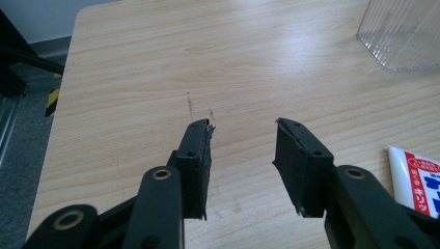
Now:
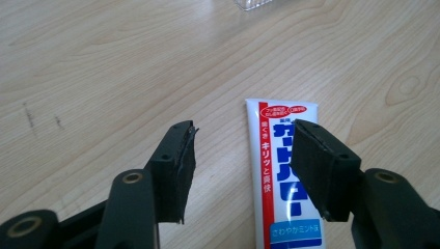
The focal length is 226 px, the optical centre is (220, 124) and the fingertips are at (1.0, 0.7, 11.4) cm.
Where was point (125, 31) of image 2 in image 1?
[274, 61]
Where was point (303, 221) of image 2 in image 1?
out of view
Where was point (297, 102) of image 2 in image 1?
out of view
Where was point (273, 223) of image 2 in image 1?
out of view
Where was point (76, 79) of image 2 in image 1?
[230, 86]
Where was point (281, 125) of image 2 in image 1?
[433, 179]
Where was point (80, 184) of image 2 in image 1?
[221, 168]
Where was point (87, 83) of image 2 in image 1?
[239, 91]
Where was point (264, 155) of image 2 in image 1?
[418, 199]
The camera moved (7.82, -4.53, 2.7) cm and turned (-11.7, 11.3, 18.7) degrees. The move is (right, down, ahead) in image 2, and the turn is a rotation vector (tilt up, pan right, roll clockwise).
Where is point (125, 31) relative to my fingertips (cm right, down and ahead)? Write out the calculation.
In image 1: (274, 61)
Lens distortion: small
Corrected for the turn = (274, 61) rotated by (11.7, -11.3, -18.7) degrees = (199, 2)
Shift in x = 199 - 125 = 74 px
Pixels from centre = 199 - 220 = -21 px
Depth = (focal length * move right - pixels from centre * move ahead) / shift = (226 * 7.82 - (-21) * 2.7) / 74 = (1767.32 - (-56.7)) / 74 = 1824.02 / 74 = 24.6 cm
Right of the camera ~ -10.5 cm
Down from the camera ~ -10.3 cm
Offset = (right, down, depth) - fingertips = (-10.5, -10.3, 24.6) - (1.0, 0.7, 11.4) = (-11.5, -11.0, 13.2) cm
Is that point where the fingertips would close? no
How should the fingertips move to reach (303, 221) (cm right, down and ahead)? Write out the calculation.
In image 1: out of view, so can't triangulate
Estimated depth ~ 13.2 cm
Right of the camera = (x - centre x) * depth / focal length = (303 - 220) * 13.2 / 226 = 4.8 cm
Down from the camera = (y - centre y) * depth / focal length = (221 - 124) * 13.2 / 226 = 5.7 cm
Offset = (right, down, depth) - fingertips = (4.8, 5.7, 13.2) - (1.0, 0.7, 11.4) = (3.8, 5.0, 1.8) cm
Is that point where the fingertips would close? no
